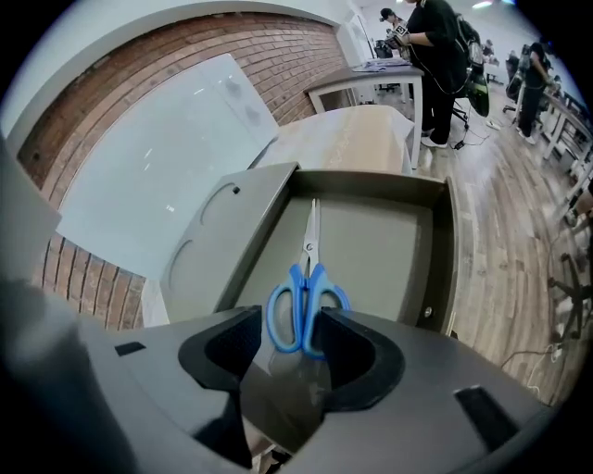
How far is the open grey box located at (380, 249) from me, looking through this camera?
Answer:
0.106 metres.
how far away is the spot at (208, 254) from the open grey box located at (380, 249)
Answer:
0.176 metres.
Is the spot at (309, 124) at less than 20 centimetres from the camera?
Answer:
No.
